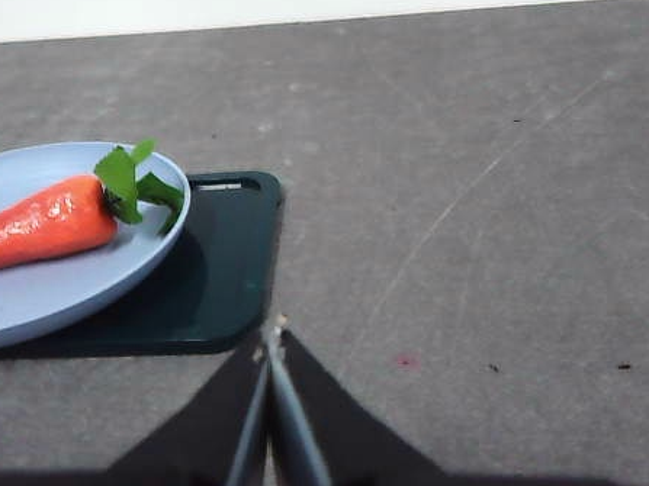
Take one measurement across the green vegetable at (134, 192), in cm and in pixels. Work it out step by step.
Physical span: about 3.0 cm
Opposite edges: (109, 206), (159, 179)
Span in the image = sqrt((159 - 109)^2 + (206 - 179)^2) = 57 px
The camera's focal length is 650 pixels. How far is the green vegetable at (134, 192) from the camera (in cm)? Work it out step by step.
Depth = focal length * physical span / span in the image = 650 * 3.0 / 57 = 34.2 cm
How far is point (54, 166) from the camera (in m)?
0.433
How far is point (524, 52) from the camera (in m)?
0.576
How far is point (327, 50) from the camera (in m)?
0.639
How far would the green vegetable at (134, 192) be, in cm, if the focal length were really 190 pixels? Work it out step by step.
Depth = focal length * physical span / span in the image = 190 * 3.0 / 57 = 10.0 cm
